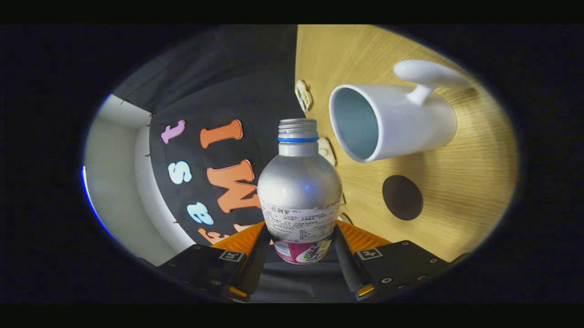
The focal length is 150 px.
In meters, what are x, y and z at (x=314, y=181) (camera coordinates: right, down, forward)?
(0.012, 0.008, 0.093)

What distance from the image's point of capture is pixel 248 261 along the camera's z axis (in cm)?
7.6

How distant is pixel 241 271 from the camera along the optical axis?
0.060m

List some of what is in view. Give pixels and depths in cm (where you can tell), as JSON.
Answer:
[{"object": "white cup", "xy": [401, 123]}, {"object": "bottle", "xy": [299, 191], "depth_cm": 9.1}, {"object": "round dark coaster", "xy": [402, 197]}, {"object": "desk", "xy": [469, 182]}]

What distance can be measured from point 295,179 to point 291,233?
0.158 feet

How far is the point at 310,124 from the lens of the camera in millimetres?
94

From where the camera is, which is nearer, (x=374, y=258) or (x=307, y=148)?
(x=374, y=258)

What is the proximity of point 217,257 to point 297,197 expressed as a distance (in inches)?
2.67

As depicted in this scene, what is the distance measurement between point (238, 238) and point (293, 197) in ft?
0.207

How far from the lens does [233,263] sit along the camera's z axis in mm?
64

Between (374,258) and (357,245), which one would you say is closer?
(374,258)

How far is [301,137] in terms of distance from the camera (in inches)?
3.69

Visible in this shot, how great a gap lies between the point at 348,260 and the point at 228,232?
3.024 feet

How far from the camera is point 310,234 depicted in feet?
0.338

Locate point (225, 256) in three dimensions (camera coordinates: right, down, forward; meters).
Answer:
(-0.042, 0.060, 0.069)

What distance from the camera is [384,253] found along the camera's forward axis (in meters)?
0.064

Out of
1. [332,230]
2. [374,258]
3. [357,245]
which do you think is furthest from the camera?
[332,230]

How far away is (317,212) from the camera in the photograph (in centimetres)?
9.5
